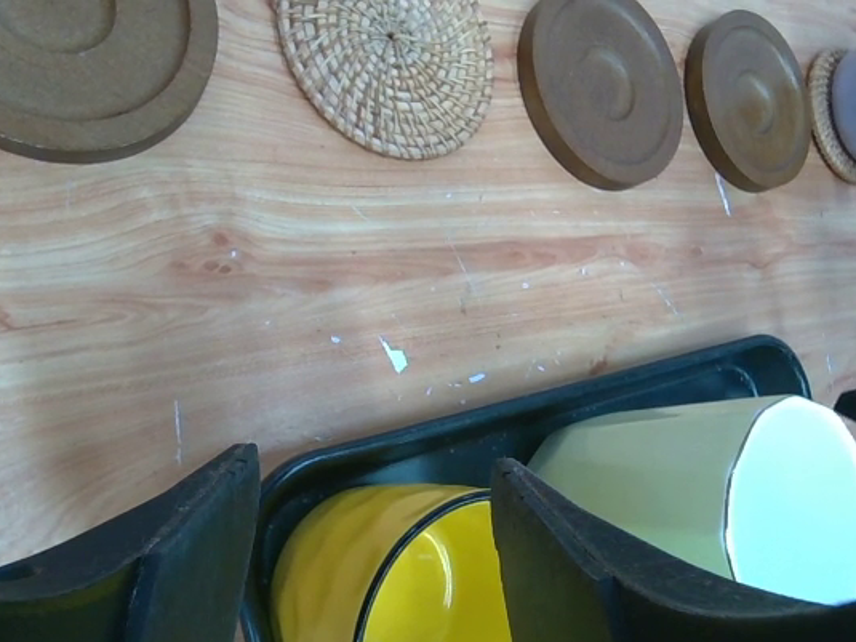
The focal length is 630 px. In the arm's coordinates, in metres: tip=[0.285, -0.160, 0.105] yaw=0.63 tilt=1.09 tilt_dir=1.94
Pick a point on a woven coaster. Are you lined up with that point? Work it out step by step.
Woven coaster: at (396, 72)
Where the gripper would land if lowered straight down: (280, 470)
Gap right in the image ≈ 0.045 m
Gap up in the image ≈ 0.171 m
Image right, in the arm's axes = (cos(yaw), sin(yaw)) = (cos(0.63), sin(0.63)) = (0.808, 0.589)
Image up, in the arm's axes = (-sin(yaw), cos(yaw)) = (-0.589, 0.808)
Move = gap right × image right + gap up × image up = 0.045 × (0.808, 0.589) + 0.171 × (-0.589, 0.808) = (-0.064, 0.165) m
Goal = tip + move = (0.285, -0.160) + (-0.064, 0.165) = (0.221, 0.005) m
Length of the move = √((-0.064)² + 0.165²) = 0.177 m
Lined up (within 0.02 m)? 0.177 ≥ 0.02, so no
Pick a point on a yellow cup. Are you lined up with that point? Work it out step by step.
Yellow cup: at (389, 604)
Where the gripper would land if lowered straight down: (280, 470)
Gap right in the image ≈ 0.051 m
Gap up in the image ≈ -0.049 m
Image right, in the arm's axes = (cos(yaw), sin(yaw)) = (cos(0.63), sin(0.63)) = (0.808, 0.589)
Image up, in the arm's axes = (-sin(yaw), cos(yaw)) = (-0.589, 0.808)
Move = gap right × image right + gap up × image up = 0.051 × (0.808, 0.589) + (-0.049) × (-0.589, 0.808) = (0.070, -0.010) m
Goal = tip + move = (0.285, -0.160) + (0.070, -0.010) = (0.355, -0.170) m
Length of the move = √(0.070² + (-0.010)²) = 0.071 m
Lined up (within 0.02 m)? 0.071 ≥ 0.02, so no
